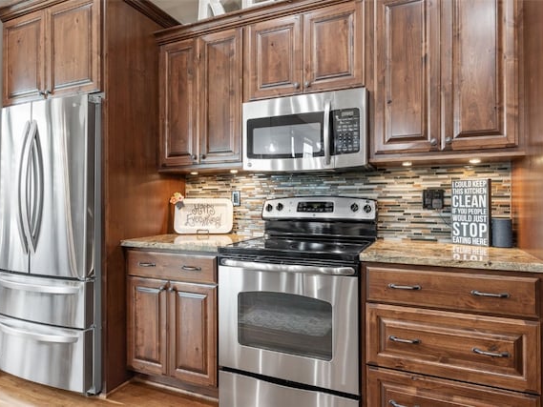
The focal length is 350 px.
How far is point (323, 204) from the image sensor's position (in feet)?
7.57

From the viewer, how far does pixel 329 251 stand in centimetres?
181

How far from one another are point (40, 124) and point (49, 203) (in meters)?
0.51

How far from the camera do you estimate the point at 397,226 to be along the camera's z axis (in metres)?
2.22

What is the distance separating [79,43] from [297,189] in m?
1.71

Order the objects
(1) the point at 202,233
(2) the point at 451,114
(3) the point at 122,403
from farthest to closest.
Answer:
(1) the point at 202,233
(3) the point at 122,403
(2) the point at 451,114

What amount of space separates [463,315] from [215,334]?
130 centimetres

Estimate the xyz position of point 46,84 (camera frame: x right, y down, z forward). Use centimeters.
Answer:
(-153, -81, 243)

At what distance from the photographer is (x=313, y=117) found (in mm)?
2074

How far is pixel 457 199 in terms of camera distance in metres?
2.00

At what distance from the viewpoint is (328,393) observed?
1754 mm

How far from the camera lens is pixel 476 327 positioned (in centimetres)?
149

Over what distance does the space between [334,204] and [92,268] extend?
5.08ft

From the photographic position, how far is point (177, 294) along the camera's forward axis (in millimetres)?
2149

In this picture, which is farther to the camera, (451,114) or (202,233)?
(202,233)

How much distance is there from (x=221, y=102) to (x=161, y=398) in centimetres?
193

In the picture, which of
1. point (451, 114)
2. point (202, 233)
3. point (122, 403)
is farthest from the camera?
point (202, 233)

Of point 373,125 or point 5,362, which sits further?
point 5,362

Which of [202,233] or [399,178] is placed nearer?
[399,178]

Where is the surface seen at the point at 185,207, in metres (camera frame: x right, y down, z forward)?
(-0.65, 0.03, 2.71)

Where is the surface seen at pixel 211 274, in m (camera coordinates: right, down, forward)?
(-0.35, 0.41, 2.05)

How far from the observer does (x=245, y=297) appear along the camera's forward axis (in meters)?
1.95

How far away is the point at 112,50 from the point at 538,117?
235 cm
